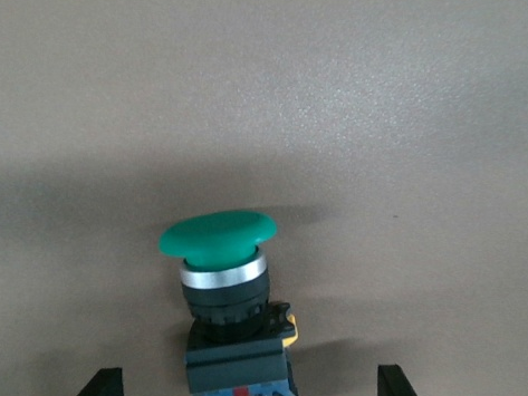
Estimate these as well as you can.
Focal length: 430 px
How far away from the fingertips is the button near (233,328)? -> roughly 0.033 m
